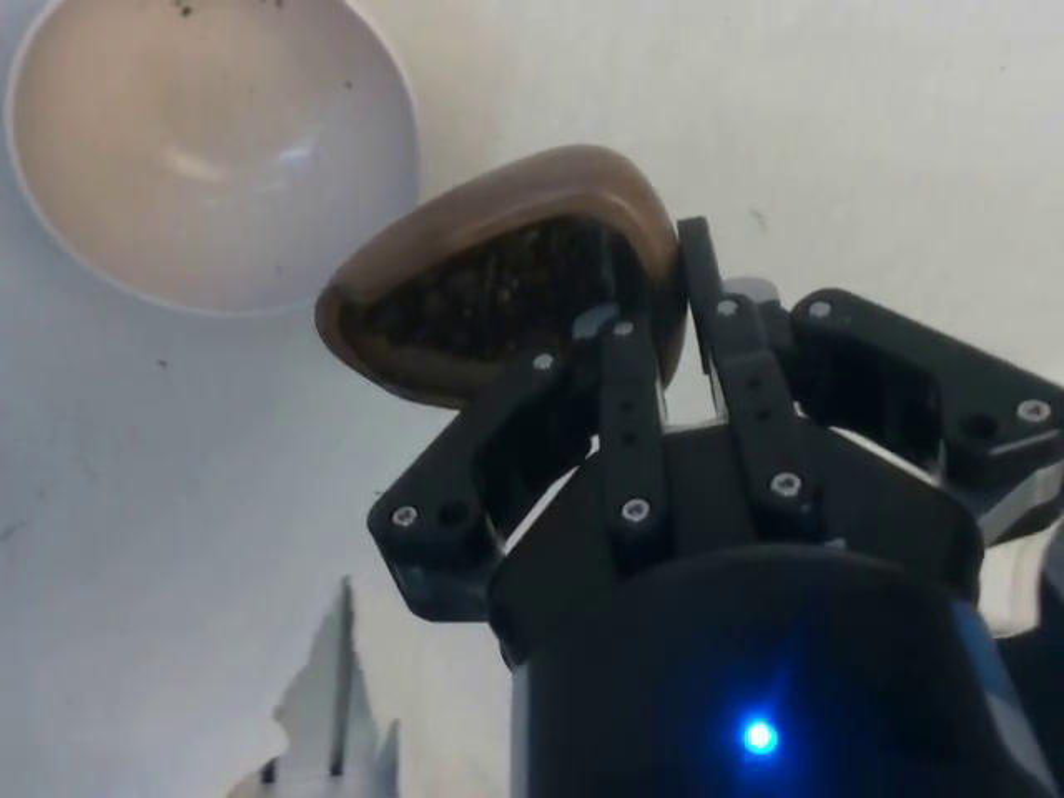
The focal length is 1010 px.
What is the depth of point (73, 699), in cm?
52.9
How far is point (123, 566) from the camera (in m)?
0.477
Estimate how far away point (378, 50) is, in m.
0.307
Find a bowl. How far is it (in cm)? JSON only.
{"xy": [211, 150], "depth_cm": 35.0}
